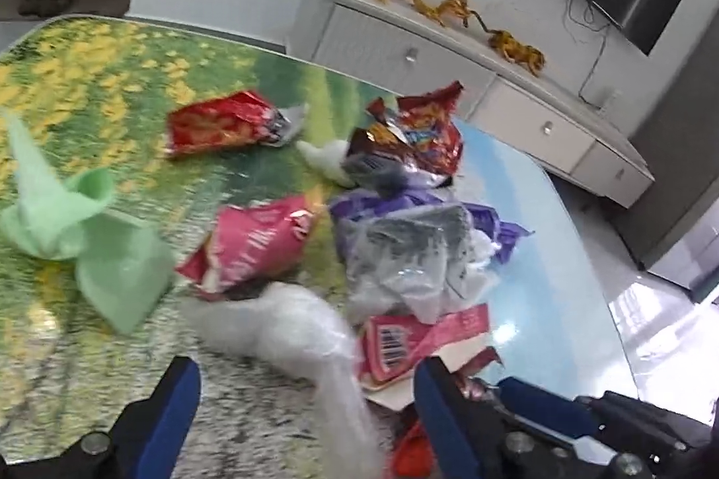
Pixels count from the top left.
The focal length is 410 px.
Sweeping your eyes across from the left edge, would the white TV cabinet at pixel 480,75 be seen after or before the midpoint?
=> after
Would pulling the white TV cabinet at pixel 480,75 to the right bring it closer to the centre of the photo?
=> no
